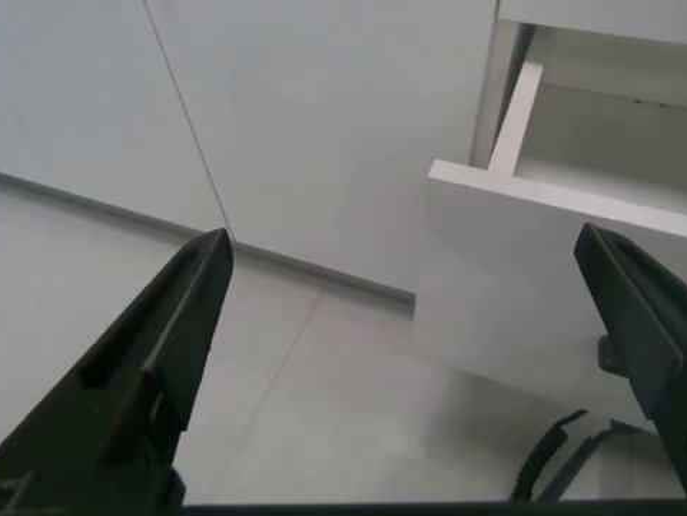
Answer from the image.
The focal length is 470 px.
Query: Is the open drawer at (531, 265) less than 0.7 m away from where the picture was taken?
Result: Yes.
Query: How far is point (657, 318) from where the picture was taken? A rough figure will do. Use a full sentence.
Result: The distance between the camera and point (657, 318) comes out to 0.09 m.
Query: Depth reading at point (442, 125)? A rough figure will do. Use a full sentence.
Result: Seen from the camera, point (442, 125) lies at a depth of 0.48 m.
Query: Is point (670, 115) nearer the camera than point (219, 424) is?
Result: Yes.
Query: Is point (422, 52) nearer to the point the photo was taken from than point (344, 283)?
Result: Yes.
